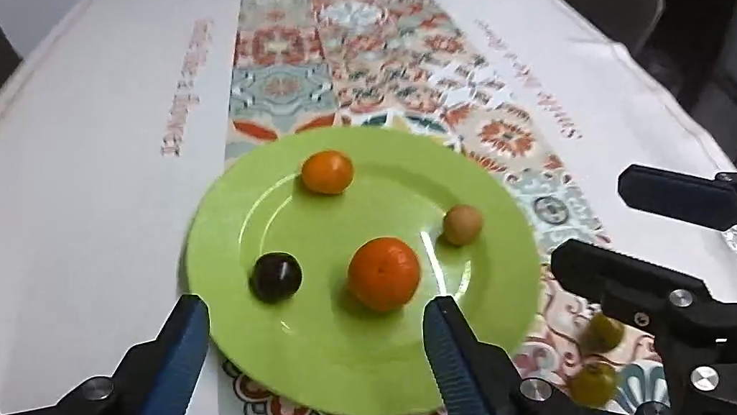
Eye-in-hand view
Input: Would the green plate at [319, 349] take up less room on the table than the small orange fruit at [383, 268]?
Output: no
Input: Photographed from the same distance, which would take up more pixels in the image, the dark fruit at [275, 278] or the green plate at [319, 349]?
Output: the green plate
